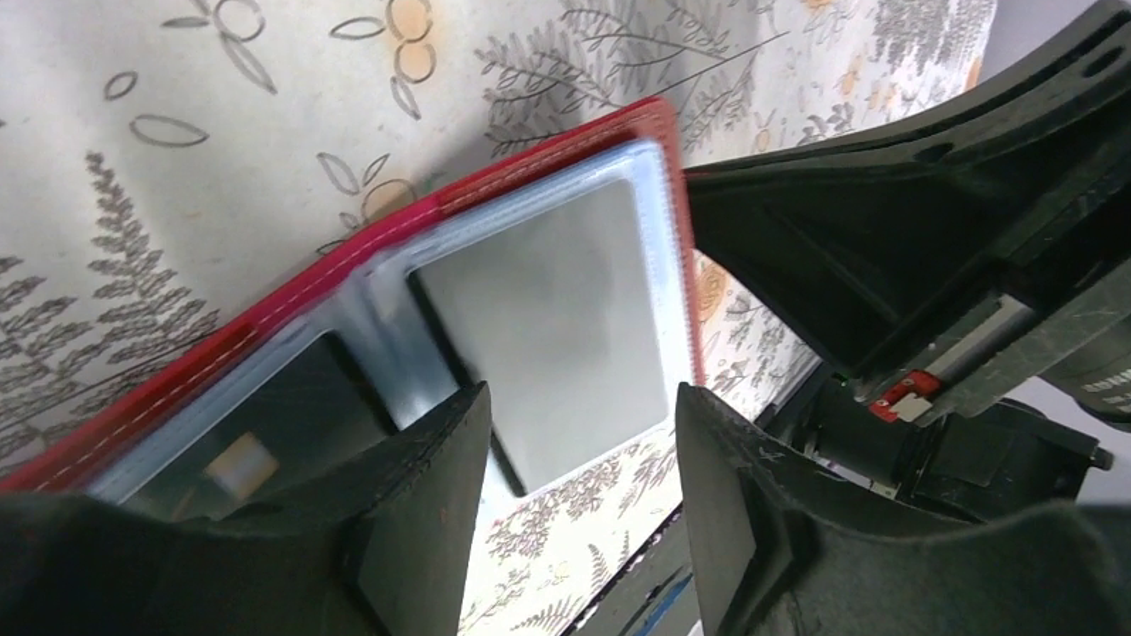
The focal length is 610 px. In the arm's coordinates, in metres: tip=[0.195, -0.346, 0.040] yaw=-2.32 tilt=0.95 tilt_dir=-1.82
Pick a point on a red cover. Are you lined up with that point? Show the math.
Red cover: at (83, 454)
Going straight down, the gripper lands at: (549, 383)
Error right in the picture ≈ -0.088 m
Error up in the picture ≈ 0.024 m, after correcting for the viewing angle (in raw pixels, the point is below the landing spot)
Picture right, in the arm's axes = (cos(yaw), sin(yaw)) = (cos(-2.32), sin(-2.32)) = (-0.681, -0.732)
Picture up, in the arm's axes = (-sin(yaw), cos(yaw)) = (0.732, -0.681)
Move = error right × picture right + error up × picture up = -0.088 × (-0.681, -0.732) + 0.024 × (0.732, -0.681) = (0.077, 0.048) m
Target = tip + move = (0.195, -0.346) + (0.077, 0.048) = (0.272, -0.298) m
Length of the move = √(0.077² + 0.048²) = 0.091 m
Lined up (within 0.02 m)? 0.091 ≥ 0.02, so no
